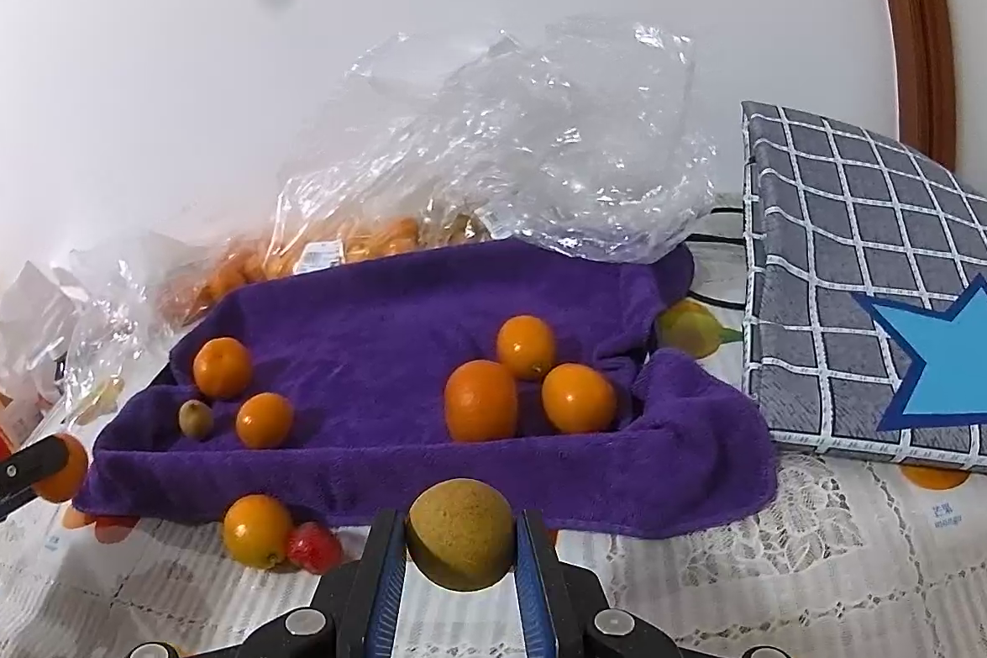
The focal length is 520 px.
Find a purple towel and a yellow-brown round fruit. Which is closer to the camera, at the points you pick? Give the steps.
Purple towel: at (400, 342), depth ≈ 34.0 cm
Yellow-brown round fruit: at (460, 533), depth ≈ 11.2 cm
Depths: 11.2 < 34.0
Closer to the camera: yellow-brown round fruit
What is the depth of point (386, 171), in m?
0.46
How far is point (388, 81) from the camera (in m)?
0.36
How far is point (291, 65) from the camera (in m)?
0.45
